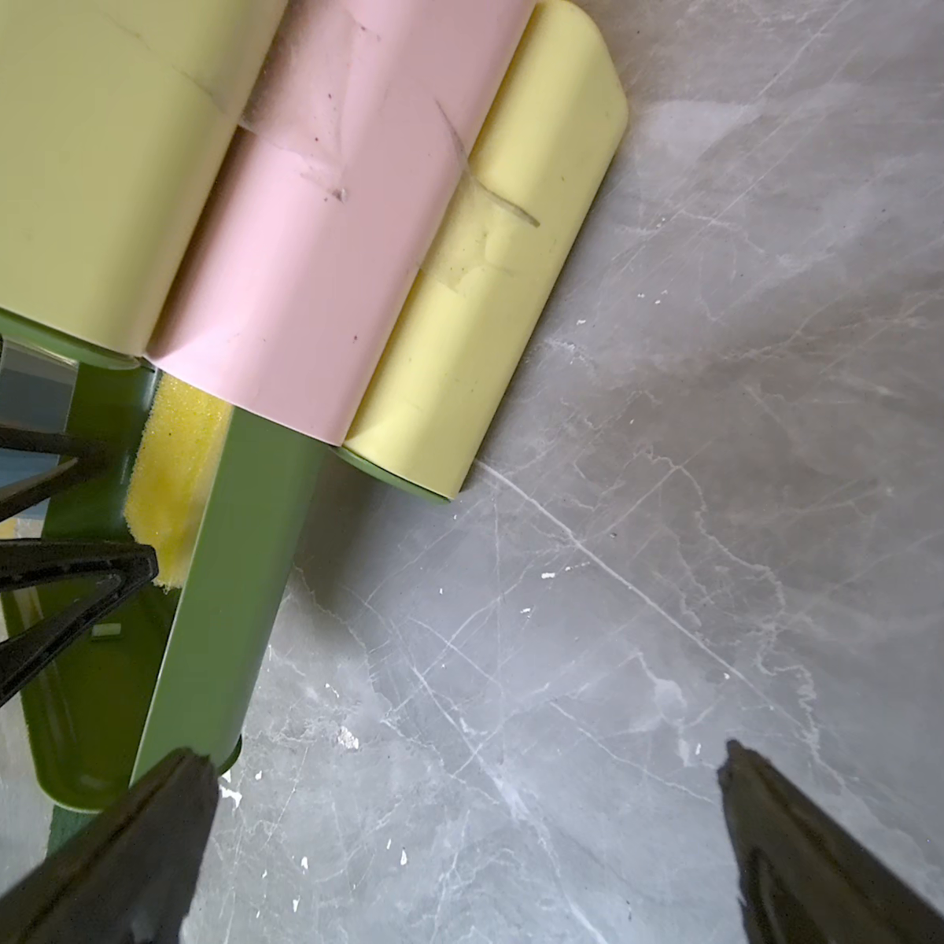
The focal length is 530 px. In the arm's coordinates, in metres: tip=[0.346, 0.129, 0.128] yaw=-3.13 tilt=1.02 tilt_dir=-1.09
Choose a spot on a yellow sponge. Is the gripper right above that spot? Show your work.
Yellow sponge: at (170, 477)
Spot straight below the gripper: (658, 750)
Gap right in the image ≈ -0.189 m
Gap up in the image ≈ 0.107 m
Image right, in the arm's axes = (cos(yaw), sin(yaw)) = (cos(-3.13), sin(-3.13)) = (-1.000, -0.012)
Image up, in the arm's axes = (-sin(yaw), cos(yaw)) = (0.012, -1.000)
Move = gap right × image right + gap up × image up = -0.189 × (-1.000, -0.012) + 0.107 × (0.012, -1.000) = (0.190, -0.105) m
New position = tip + move = (0.346, 0.129) + (0.190, -0.105) = (0.536, 0.024) m
Length of the move = √(0.190² + (-0.105)²) = 0.217 m
Lined up (within 0.02 m)? 0.217 ≥ 0.02, so no
